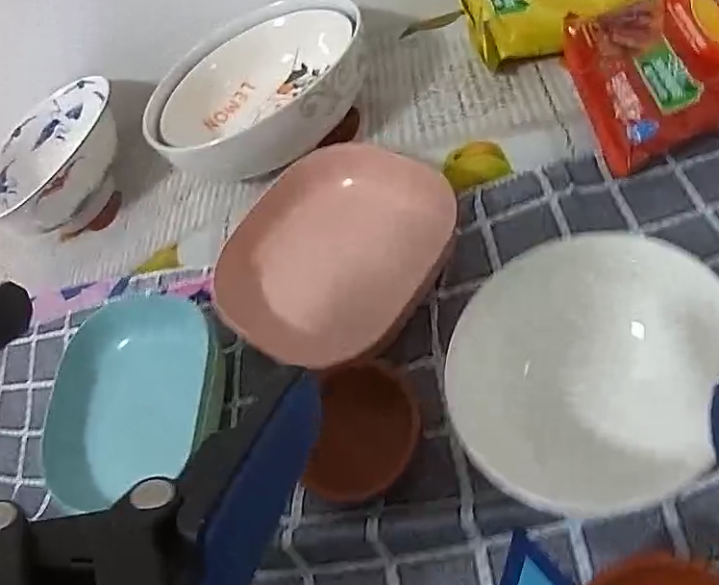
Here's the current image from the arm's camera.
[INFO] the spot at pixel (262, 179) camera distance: 18.0 in
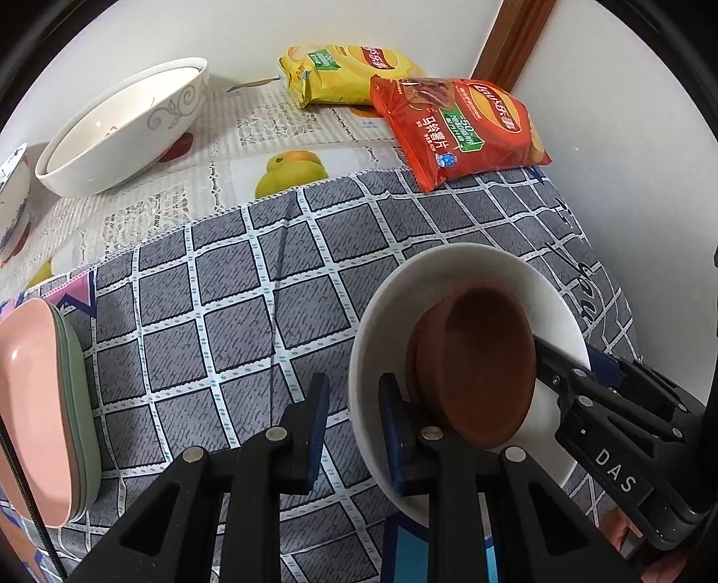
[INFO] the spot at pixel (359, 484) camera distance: 4.7 in
